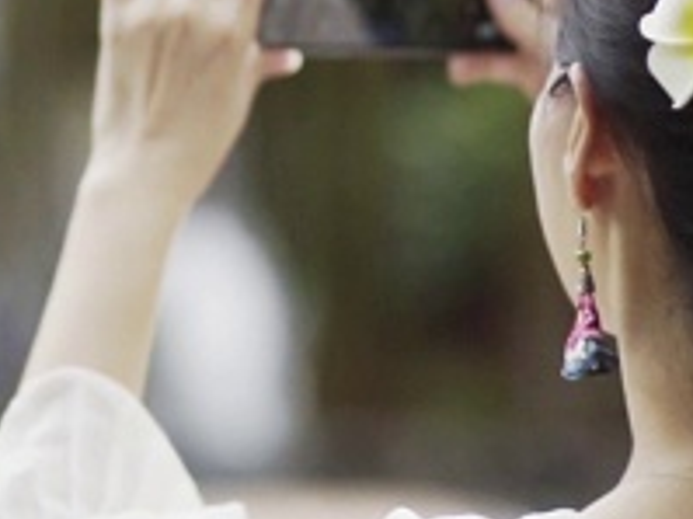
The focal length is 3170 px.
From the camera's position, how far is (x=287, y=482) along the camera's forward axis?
7.81 metres

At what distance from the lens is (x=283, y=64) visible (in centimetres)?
140

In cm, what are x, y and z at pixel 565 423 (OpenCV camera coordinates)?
(73, 55, 1073)

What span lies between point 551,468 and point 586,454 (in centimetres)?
15

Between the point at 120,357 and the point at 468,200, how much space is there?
37.1ft

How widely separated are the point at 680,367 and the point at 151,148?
28cm

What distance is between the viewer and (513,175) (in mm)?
12108

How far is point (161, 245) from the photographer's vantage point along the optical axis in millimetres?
1317

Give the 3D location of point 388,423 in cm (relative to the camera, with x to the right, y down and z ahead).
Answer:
(15, 57, 1121)

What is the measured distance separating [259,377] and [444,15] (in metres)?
5.87

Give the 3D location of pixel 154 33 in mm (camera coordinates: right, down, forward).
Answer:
(-80, -95, 1325)

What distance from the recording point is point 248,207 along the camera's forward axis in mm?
10412

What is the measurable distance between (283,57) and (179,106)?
0.08 metres

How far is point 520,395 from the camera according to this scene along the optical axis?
1162cm

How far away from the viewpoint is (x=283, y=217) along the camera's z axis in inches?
438

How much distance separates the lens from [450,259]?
12.4 m

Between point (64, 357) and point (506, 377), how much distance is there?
1074 centimetres

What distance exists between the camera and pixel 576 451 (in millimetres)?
10260
